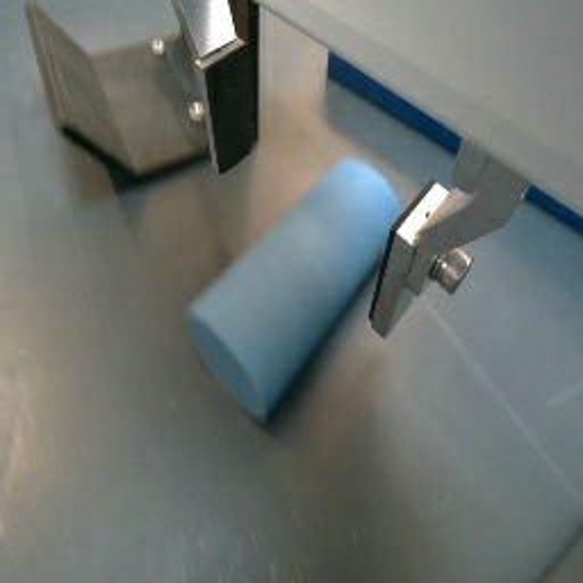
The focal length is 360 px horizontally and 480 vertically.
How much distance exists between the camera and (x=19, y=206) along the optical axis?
18.6 centimetres

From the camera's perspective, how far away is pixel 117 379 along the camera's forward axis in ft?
0.462

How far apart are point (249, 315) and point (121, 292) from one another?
7.3cm

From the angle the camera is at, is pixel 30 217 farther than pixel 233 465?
Yes

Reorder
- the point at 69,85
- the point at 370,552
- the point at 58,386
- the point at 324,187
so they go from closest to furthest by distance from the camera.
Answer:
the point at 370,552 < the point at 58,386 < the point at 324,187 < the point at 69,85

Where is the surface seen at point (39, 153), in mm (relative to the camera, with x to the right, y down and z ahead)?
(-145, -61, 208)

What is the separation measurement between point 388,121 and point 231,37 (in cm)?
15.4

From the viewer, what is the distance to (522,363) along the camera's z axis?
0.156m

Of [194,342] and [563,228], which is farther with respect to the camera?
[563,228]

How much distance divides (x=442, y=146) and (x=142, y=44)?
22.7cm

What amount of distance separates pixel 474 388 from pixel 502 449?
0.79 inches

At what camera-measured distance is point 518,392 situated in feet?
0.487

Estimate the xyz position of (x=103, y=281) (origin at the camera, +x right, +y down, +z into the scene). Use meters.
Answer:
(-0.084, -0.003, 0.165)

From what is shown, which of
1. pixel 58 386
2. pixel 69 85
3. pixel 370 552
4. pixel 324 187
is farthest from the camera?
pixel 69 85

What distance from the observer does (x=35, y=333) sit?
0.488 ft

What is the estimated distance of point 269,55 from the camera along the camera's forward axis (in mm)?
286

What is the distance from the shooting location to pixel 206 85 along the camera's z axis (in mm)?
125

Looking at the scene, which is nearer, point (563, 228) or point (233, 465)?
point (233, 465)

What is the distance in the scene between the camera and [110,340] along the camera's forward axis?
5.88 inches

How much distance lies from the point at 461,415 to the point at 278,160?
14.4cm

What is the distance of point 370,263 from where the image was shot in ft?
0.517

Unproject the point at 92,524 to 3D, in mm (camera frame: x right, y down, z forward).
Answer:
(-63, 57, 115)

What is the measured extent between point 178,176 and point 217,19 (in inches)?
3.59
